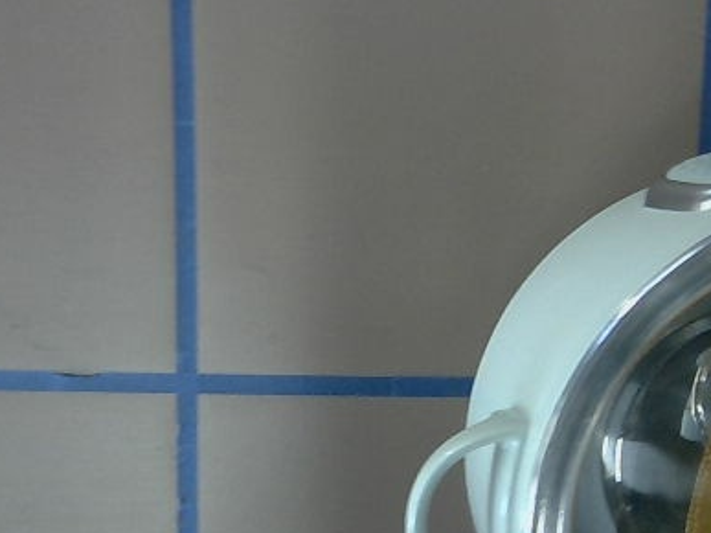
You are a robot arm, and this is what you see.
Camera distance of the spot at pixel <241, 247>, in millimetres? Reply in plain English.
The spot at pixel <241, 247> is at a depth of 396 mm.

Distance from the spot at pixel <241, 247> to the spot at pixel <533, 68>, in millimetres? Reply in plain English.
The spot at pixel <533, 68> and the spot at pixel <241, 247> sit about 157 mm from each other.

Distance of the spot at pixel <649, 173> from the lens, in millimetres? Reply in plain English.
In camera coordinates, the spot at pixel <649, 173> has a depth of 392 mm.

From the camera, how far is the spot at pixel <691, 436>, in millimetres? Reply in plain English.
Looking through the camera, the spot at pixel <691, 436> is about 367 mm away.

The spot at pixel <215, 375> is how far from the camera, in millimetres? Reply in plain English.
From the lens, the spot at pixel <215, 375> is about 402 mm away.

Tell me how far it is between the spot at pixel <467, 41> and the spot at pixel <649, 173>. Use millimetres. Reply in plain English.
The direct distance between the spot at pixel <467, 41> and the spot at pixel <649, 173> works out to 104 mm.

At what distance from the camera does the spot at pixel <50, 35> appear, in millimetres? Reply in plain English.
In camera coordinates, the spot at pixel <50, 35> has a depth of 386 mm.

